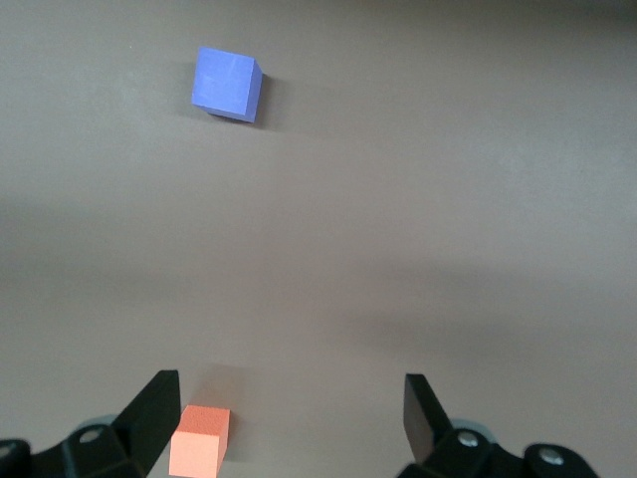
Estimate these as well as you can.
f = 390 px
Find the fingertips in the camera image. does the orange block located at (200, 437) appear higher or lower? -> Lower
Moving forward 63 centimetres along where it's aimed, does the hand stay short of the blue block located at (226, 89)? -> Nope
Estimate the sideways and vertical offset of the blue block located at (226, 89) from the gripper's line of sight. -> Left by 9 centimetres and up by 19 centimetres
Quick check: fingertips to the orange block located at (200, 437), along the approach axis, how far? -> 29 centimetres
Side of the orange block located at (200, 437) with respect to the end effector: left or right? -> Left
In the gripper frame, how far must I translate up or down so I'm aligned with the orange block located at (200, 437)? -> Down by 22 centimetres
